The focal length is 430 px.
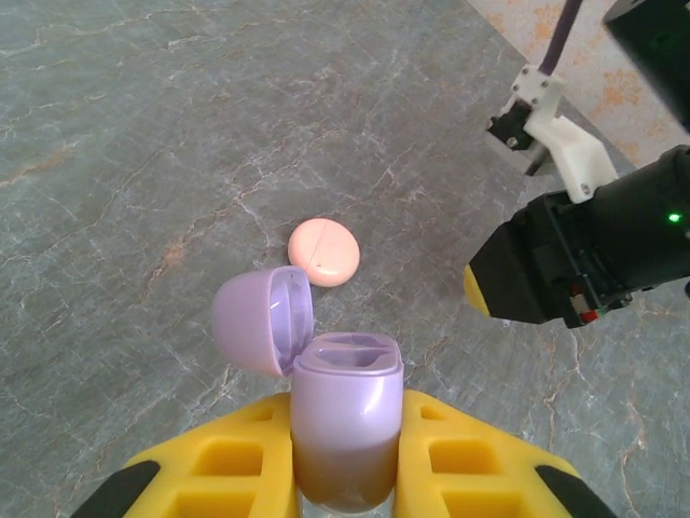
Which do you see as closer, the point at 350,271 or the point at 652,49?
the point at 652,49

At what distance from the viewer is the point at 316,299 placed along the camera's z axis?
11.11 inches

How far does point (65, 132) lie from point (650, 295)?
1.706 feet

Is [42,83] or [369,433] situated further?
[42,83]

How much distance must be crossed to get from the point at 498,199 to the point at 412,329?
0.605 ft

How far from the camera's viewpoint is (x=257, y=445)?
68mm

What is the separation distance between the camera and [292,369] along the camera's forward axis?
8.0 cm

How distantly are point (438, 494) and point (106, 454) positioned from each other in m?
0.202

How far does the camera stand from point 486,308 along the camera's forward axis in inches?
10.27

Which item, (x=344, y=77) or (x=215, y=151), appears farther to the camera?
(x=344, y=77)

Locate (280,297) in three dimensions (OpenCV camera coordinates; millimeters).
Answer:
(-12, 7, 83)

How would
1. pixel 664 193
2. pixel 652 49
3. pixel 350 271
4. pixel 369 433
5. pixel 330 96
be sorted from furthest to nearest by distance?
pixel 330 96, pixel 350 271, pixel 664 193, pixel 652 49, pixel 369 433

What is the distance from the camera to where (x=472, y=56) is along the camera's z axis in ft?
1.778

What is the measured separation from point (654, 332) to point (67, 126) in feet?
1.670

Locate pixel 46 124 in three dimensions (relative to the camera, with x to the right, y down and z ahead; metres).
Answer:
(-0.196, -0.090, 0.280)

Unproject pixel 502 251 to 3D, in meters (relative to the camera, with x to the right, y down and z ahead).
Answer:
(0.093, -0.005, 0.242)

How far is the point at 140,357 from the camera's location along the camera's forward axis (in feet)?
0.748

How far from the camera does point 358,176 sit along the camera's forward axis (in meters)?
0.356

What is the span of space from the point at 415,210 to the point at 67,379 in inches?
10.57

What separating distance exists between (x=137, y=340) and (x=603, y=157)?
278 millimetres

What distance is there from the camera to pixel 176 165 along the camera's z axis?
0.299m

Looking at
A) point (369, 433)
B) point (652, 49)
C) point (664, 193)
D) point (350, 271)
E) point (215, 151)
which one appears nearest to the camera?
point (369, 433)

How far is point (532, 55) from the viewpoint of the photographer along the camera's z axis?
64.3cm
